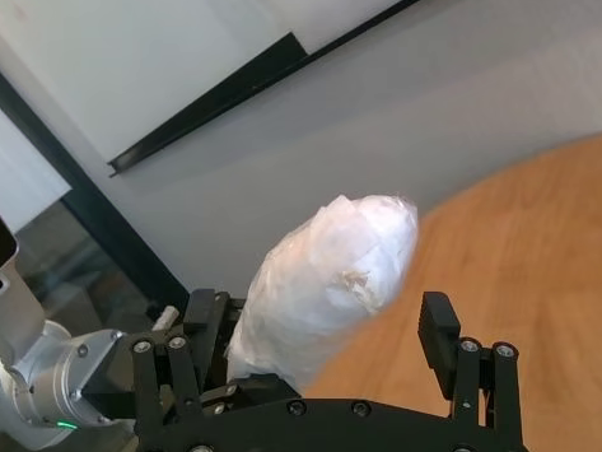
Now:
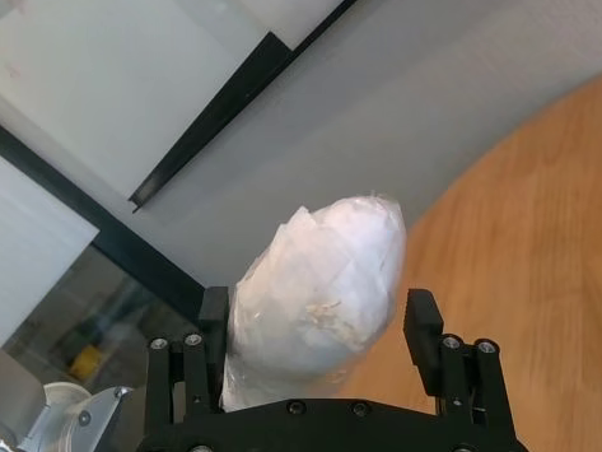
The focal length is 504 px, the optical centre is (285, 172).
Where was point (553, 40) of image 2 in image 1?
[550, 97]
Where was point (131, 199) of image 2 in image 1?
[111, 163]
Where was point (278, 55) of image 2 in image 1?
[293, 56]
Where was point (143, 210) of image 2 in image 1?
[120, 177]
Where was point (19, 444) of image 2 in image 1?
[14, 365]
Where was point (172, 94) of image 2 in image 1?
[179, 71]
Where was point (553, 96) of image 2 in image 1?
[539, 147]
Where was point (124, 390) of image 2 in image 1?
[119, 333]
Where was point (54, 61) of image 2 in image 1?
[66, 13]
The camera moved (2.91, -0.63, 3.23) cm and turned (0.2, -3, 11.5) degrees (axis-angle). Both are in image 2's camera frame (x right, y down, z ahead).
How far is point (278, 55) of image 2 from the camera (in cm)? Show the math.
Same point in image 1: (293, 56)
Lens distortion: small
Without the rotation = (293, 56) rotated by (-0.2, 3, -11.5) degrees = (296, 56)
Disparity in x = 296 − 278 = 18 px
Pixels from centre = 296 − 285 = 11 px
Depth = (focal length × move right − pixels from centre × move ahead) / disparity = (504 × 2.91 − 11 × 3.23) / 18 = (1466.64 − 35.53) / 18 = 1431.11 / 18 = 79.5 cm
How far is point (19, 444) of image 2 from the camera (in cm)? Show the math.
Same point in image 1: (14, 365)
Lens distortion: small
Without the rotation = (14, 365) rotated by (-0.2, 3, -11.5) degrees = (89, 409)
Disparity in x = 89 − 19 = 70 px
Pixels from centre = 89 − 285 = -196 px
Depth = (focal length × move right − pixels from centre × move ahead) / disparity = (504 × 2.91 − (-196) × 3.23) / 70 = (1466.64 − (-633.08)) / 70 = 2099.72 / 70 = 30.0 cm
